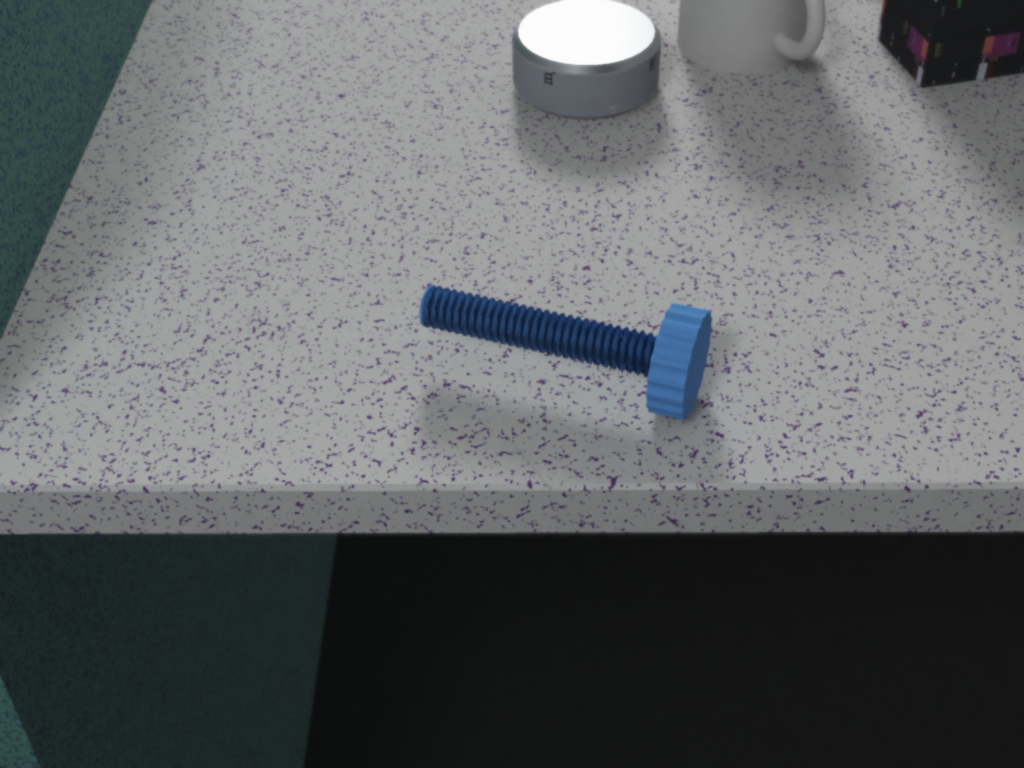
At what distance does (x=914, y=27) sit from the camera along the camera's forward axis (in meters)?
0.799

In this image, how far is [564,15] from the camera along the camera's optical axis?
80.5 centimetres

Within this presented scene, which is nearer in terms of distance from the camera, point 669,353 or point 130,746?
point 669,353

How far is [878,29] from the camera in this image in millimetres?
843

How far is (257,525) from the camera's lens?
0.591m

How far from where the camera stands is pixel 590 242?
0.699m

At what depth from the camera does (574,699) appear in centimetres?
150.9

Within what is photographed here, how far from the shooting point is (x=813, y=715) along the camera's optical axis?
1.488 metres

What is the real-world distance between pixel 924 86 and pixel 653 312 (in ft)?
0.868

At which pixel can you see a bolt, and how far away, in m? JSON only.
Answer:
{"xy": [588, 341], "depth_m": 0.596}

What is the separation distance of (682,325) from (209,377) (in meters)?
0.215

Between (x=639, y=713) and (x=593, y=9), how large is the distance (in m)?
0.896

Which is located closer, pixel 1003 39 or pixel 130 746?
pixel 1003 39

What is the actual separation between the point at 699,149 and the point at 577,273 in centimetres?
13.0

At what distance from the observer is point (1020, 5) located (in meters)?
0.782

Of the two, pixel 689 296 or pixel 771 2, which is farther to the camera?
pixel 771 2

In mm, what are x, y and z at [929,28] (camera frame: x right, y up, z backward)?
(235, 200, -783)

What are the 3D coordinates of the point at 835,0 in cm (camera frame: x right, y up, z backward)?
(20.7, 24.5, -88.7)
